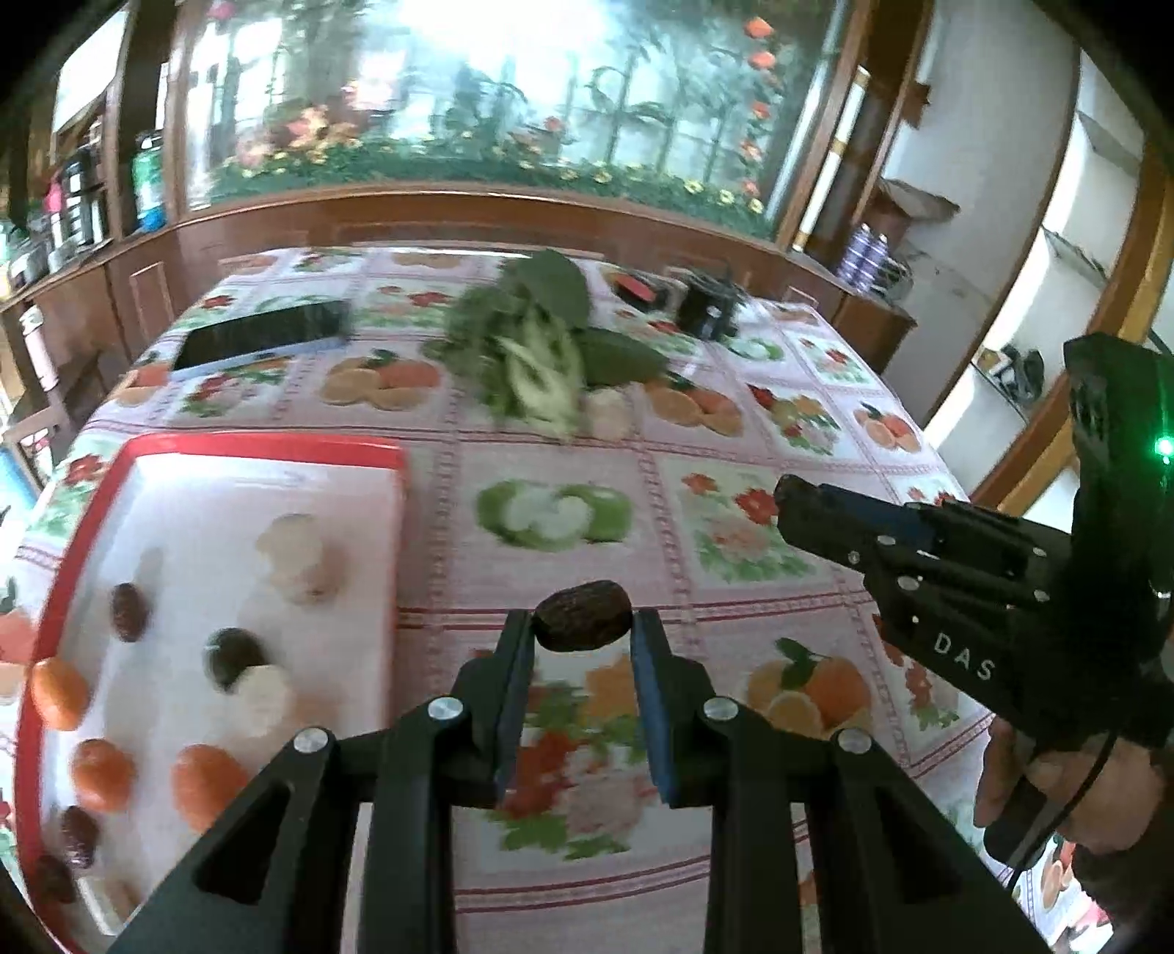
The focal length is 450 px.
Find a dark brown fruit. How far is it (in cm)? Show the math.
Position in the image: (588, 614)
Opposite edges: (572, 587), (592, 649)
Span in the image = sqrt((592 - 572)^2 + (649 - 587)^2) = 65 px
Physical span: about 1.8 cm
Distance from the camera = focal length * physical span / span in the image = 450 * 1.8 / 65 = 12.5 cm
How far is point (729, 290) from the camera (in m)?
0.408
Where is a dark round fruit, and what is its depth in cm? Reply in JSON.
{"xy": [230, 650], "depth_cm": 13.1}
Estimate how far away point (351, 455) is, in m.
0.212
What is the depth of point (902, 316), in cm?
118.5
